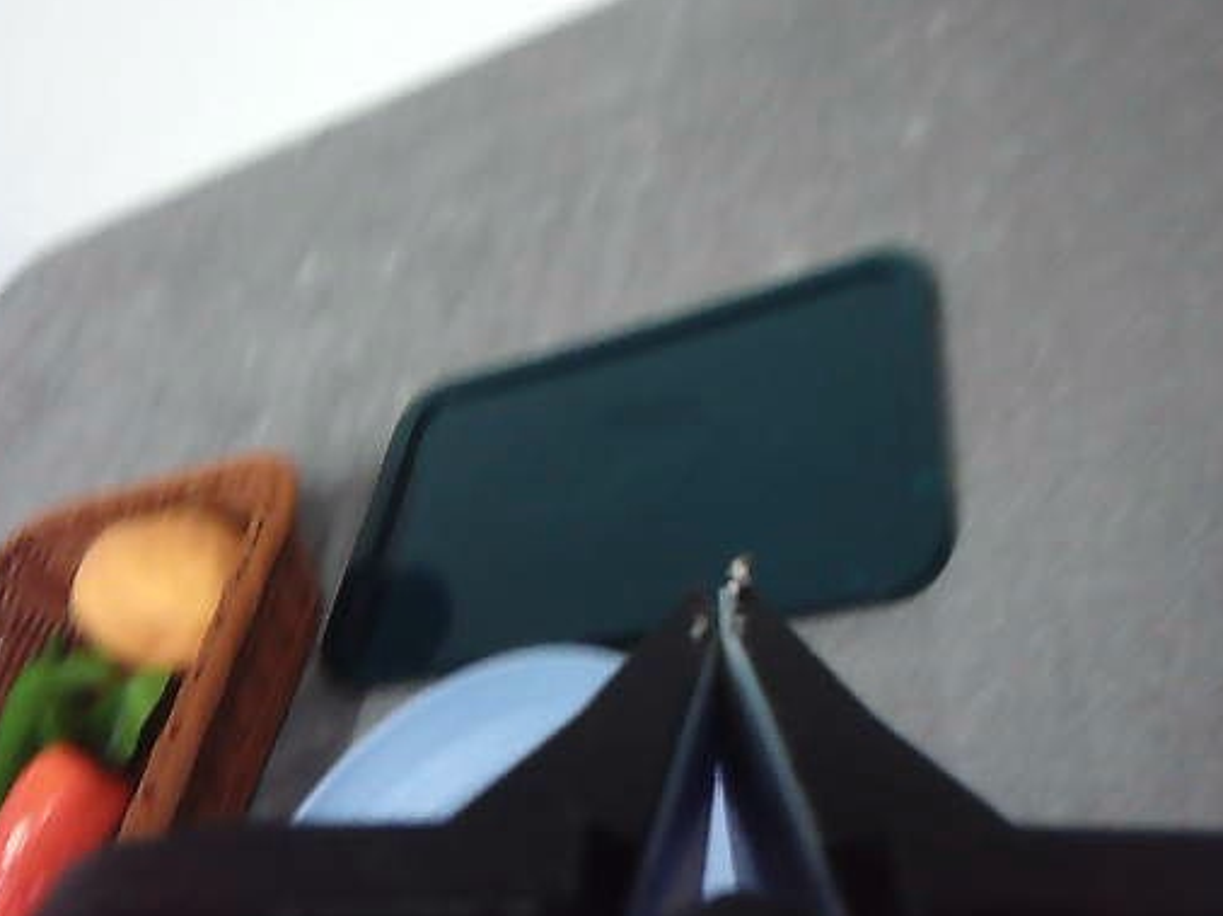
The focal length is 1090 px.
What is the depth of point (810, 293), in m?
0.451
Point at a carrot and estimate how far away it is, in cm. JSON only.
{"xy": [22, 864], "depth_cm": 38.9}
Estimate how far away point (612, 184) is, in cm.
59.3
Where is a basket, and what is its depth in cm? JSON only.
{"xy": [238, 677], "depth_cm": 40.9}
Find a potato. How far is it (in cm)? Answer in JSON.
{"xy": [153, 588], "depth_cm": 42.6}
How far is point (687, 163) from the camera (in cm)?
57.1
